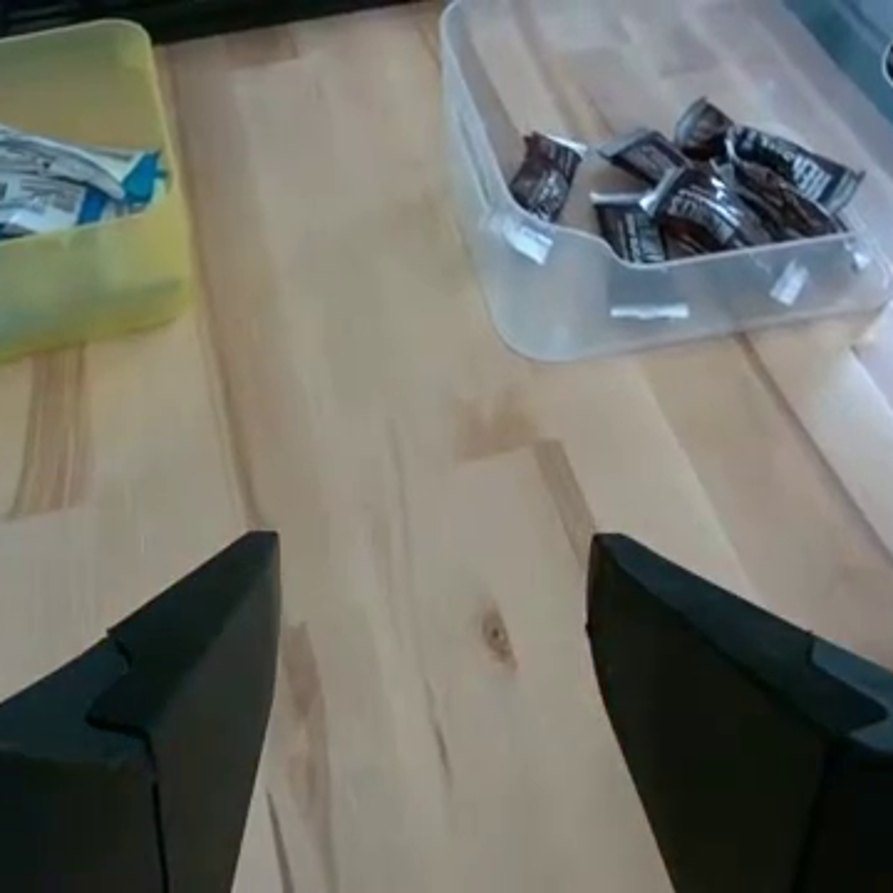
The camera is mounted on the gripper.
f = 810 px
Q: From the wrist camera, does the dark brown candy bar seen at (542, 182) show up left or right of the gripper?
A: Right.
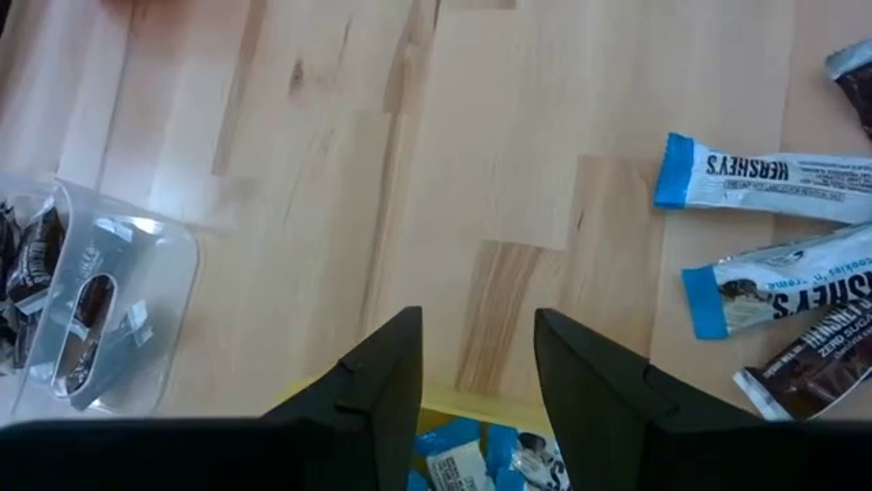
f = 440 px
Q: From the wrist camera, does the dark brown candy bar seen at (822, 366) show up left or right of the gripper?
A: Right.
